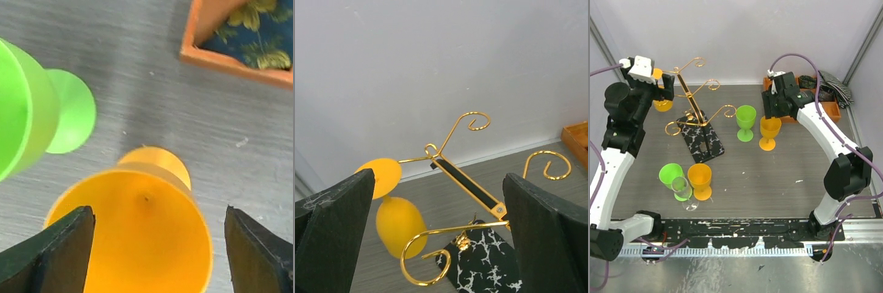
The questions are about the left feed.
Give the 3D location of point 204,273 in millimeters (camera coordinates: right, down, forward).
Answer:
(29, 63, 173)

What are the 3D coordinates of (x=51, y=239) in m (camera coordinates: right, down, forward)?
(-0.028, 0.027, 0.104)

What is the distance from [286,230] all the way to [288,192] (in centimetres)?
3.6

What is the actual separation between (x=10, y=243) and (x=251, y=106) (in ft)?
0.856

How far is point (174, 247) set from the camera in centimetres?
20.7

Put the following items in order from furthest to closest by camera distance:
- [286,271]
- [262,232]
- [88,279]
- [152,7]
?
[152,7], [88,279], [262,232], [286,271]

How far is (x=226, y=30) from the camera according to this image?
29.5 cm

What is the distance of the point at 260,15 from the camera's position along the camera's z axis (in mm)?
283

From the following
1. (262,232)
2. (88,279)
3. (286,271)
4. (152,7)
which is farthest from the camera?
(152,7)

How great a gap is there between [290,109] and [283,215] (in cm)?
9.9

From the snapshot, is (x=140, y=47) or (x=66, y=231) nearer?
(x=66, y=231)

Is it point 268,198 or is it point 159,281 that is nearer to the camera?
point 159,281

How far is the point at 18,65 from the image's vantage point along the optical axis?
6.46 inches

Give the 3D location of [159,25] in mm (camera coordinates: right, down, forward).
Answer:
(12, -105, 322)

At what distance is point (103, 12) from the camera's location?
324 mm

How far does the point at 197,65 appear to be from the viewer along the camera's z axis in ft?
1.040

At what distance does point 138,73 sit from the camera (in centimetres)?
32.6

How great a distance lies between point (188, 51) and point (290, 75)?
7.9 cm

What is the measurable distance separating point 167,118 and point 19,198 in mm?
158

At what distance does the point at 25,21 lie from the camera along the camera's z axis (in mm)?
329

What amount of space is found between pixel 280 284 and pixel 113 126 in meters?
0.266

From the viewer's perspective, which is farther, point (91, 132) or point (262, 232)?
point (91, 132)

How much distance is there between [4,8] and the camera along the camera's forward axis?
329mm
